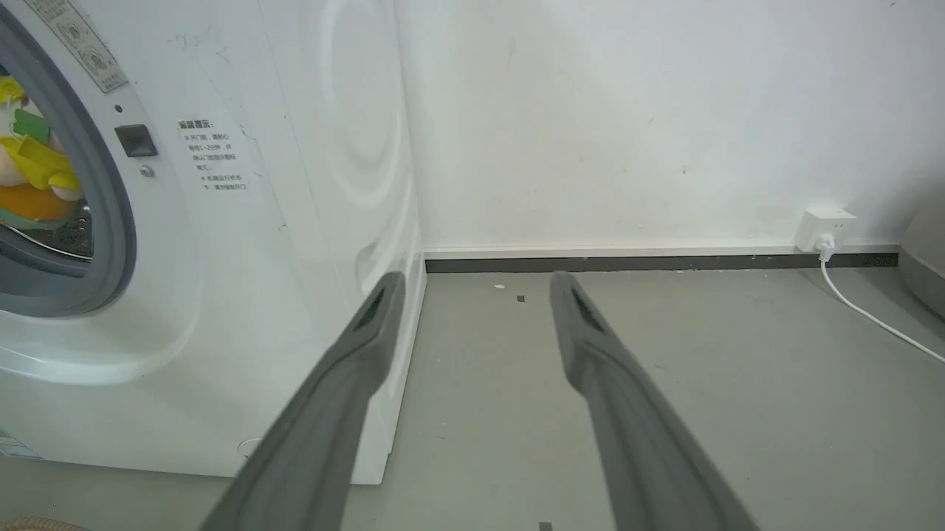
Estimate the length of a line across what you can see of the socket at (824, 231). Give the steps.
Actual size ≈ 9.2 cm
Edge pixels: (801, 220), (842, 239)
Size in the image = √((842 - 801)² + (239 - 220)²) = 45 px
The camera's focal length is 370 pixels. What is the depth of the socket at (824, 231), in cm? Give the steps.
Distance = focal length · actual size / size in the image = 370 · 9.2 / 45 = 75.6 cm
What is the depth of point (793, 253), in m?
0.832
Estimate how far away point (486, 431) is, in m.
0.567
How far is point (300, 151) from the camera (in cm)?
28.0
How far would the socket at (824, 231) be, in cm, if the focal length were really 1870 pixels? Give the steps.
Distance = focal length · actual size / size in the image = 1870 · 9.2 / 45 = 382.3 cm
